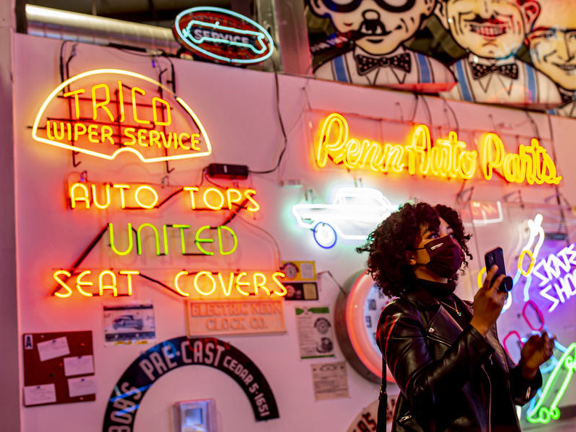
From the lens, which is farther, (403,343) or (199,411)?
(199,411)

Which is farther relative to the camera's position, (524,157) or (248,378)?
(524,157)

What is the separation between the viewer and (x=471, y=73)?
6.10 meters

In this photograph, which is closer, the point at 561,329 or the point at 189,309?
the point at 189,309

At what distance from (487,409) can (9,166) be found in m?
3.20

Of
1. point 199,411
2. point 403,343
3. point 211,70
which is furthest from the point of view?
point 211,70

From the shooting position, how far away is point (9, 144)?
4378 mm

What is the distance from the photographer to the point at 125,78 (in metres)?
4.86

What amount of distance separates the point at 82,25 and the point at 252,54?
122cm

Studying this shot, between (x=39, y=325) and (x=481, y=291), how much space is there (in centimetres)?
277

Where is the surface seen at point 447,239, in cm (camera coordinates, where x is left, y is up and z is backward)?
(-62, -9, -273)

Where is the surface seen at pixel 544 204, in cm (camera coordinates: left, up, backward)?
(-222, 10, -594)

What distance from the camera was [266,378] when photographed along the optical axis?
4.57 meters

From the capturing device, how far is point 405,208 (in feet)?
9.52

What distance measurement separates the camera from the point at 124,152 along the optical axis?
4686 millimetres

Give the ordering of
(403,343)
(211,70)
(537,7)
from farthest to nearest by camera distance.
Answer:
1. (537,7)
2. (211,70)
3. (403,343)

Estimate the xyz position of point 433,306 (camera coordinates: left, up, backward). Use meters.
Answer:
(-0.54, -0.34, -2.60)

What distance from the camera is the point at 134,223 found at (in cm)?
456

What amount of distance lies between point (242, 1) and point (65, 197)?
2.36 m

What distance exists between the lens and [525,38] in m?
6.42

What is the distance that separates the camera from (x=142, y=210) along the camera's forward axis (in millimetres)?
4604

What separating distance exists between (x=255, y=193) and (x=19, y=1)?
2017 millimetres

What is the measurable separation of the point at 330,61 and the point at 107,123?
194 cm
